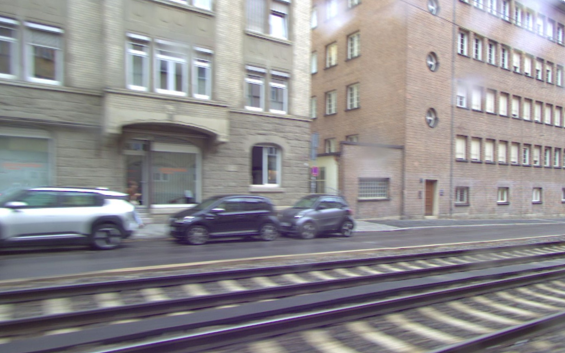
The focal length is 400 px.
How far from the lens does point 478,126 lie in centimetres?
2761

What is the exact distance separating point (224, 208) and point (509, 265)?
28.5ft

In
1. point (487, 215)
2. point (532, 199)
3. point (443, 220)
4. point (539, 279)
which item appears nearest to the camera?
point (539, 279)

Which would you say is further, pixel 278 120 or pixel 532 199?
pixel 532 199

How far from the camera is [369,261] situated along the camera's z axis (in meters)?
9.12

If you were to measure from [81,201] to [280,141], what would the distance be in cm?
1033

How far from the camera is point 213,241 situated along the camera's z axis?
39.3ft

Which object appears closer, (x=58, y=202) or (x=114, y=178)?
(x=58, y=202)

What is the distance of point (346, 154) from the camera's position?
2138 cm

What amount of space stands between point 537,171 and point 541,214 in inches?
139

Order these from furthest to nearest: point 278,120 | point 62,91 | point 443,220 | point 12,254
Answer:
point 443,220, point 278,120, point 62,91, point 12,254

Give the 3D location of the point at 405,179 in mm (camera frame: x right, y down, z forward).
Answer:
(7347, 205, 23635)

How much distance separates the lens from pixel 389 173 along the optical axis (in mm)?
23246

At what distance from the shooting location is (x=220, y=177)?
1737cm

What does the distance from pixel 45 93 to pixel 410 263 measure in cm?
1284

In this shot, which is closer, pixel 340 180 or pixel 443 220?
pixel 340 180

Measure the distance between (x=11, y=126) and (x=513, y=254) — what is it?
15.6m

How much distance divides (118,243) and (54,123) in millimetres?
5769

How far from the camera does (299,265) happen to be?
26.8 feet

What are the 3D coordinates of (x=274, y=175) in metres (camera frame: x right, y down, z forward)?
(-0.33, -0.01, 19.16)

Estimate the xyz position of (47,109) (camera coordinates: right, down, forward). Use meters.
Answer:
(-7.97, -2.17, 14.05)

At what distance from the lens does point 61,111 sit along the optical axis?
46.7 ft

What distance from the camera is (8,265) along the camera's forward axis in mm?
9337
